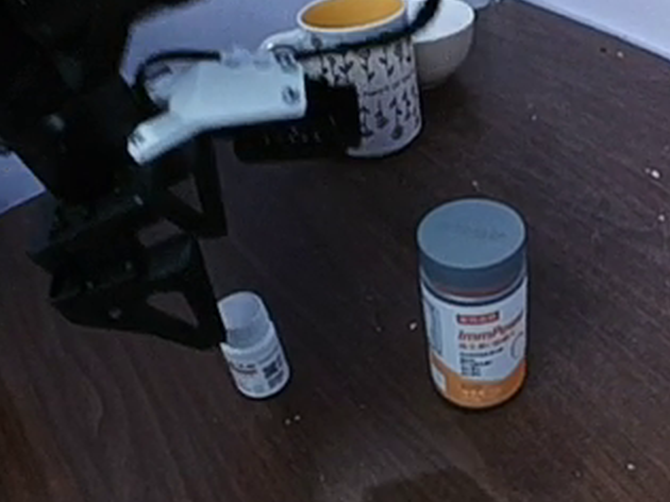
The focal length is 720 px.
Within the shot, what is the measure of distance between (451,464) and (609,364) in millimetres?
111

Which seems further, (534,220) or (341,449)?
(534,220)

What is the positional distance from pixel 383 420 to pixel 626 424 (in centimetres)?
13.4

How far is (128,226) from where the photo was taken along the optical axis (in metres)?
0.276

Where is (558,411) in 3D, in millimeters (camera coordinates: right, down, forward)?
(122, 88, 375)

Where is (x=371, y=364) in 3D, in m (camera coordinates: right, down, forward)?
(0.021, 0.068, 0.426)

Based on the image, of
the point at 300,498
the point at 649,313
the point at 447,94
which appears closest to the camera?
the point at 300,498

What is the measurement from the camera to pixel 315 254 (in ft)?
1.683

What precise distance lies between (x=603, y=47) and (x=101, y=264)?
592 millimetres

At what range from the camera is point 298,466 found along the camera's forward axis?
0.378 meters

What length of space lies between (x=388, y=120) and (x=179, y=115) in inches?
12.16

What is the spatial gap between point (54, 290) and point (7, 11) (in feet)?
0.385

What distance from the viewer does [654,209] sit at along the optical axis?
0.489 metres

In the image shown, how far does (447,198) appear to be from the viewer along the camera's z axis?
1.759 ft

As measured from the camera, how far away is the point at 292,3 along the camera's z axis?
2.495 ft

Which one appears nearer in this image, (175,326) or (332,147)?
(332,147)

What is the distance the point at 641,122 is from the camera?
0.578 m

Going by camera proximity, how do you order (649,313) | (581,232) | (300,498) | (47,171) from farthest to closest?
1. (581,232)
2. (649,313)
3. (300,498)
4. (47,171)

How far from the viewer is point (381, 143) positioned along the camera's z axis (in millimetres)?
583

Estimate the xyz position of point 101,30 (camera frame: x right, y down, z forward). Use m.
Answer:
(-0.077, -0.072, 0.220)

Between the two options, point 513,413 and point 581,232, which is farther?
point 581,232

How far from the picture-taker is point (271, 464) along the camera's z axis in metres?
0.382

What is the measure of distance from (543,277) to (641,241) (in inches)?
3.14
